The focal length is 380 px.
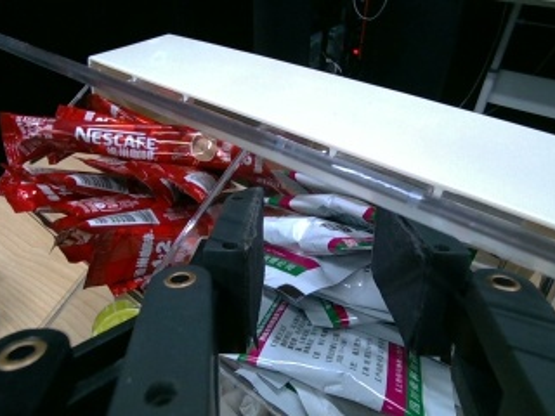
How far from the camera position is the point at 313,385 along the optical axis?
0.126 metres

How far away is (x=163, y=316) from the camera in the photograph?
6.2 cm

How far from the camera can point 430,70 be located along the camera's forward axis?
1.477 metres

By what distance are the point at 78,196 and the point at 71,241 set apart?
0.035m

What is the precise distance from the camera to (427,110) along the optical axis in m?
0.170

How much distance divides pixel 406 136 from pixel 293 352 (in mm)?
95

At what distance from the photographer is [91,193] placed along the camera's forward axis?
7.35 inches

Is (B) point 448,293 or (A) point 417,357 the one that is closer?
(B) point 448,293

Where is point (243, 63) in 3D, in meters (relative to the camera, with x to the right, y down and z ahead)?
(-0.019, -0.084, 0.218)

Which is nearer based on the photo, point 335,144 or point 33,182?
point 335,144

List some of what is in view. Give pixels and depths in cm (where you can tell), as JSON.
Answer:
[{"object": "thin clear divider", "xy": [203, 205]}, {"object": "white-and-green sachets", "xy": [330, 347], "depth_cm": 13.8}]

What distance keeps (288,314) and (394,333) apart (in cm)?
4.3

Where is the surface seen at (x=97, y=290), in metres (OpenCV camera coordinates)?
(-0.139, 0.064, 0.296)

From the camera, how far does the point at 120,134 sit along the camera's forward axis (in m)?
0.194

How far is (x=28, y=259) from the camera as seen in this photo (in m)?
0.451

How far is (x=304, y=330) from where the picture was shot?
0.149 metres

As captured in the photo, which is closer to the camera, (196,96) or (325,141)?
(325,141)

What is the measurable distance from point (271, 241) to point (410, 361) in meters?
0.072
